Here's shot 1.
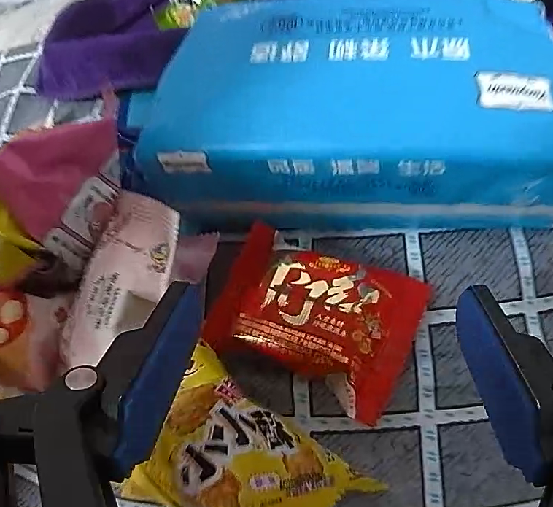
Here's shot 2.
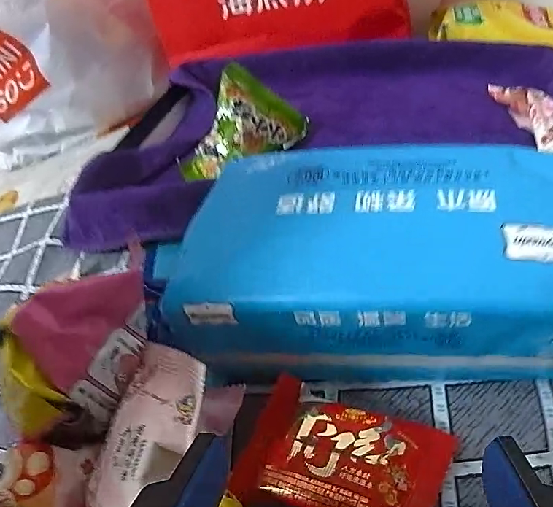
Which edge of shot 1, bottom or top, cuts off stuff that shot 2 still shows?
top
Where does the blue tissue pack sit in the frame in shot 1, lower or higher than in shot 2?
higher
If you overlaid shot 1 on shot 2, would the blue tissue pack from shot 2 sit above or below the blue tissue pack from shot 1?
below
